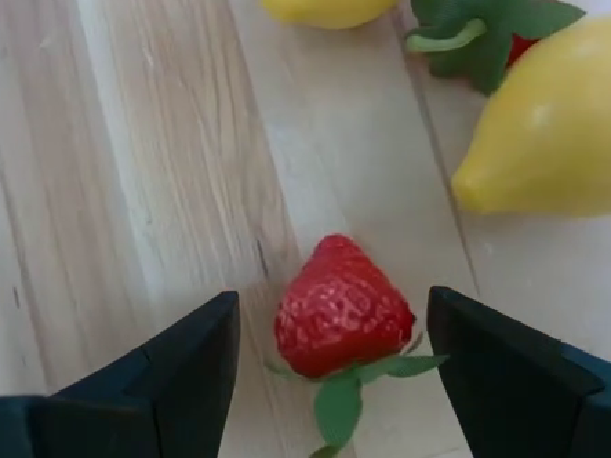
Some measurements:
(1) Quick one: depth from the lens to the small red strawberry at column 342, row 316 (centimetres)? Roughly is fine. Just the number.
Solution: 9
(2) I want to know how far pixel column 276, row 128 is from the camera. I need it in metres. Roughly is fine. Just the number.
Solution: 0.13
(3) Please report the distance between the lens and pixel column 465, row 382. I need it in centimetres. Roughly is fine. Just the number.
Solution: 9
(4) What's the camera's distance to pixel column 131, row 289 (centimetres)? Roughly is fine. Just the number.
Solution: 12
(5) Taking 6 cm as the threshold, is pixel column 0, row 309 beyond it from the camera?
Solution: yes
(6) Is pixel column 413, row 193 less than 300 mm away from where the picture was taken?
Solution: yes
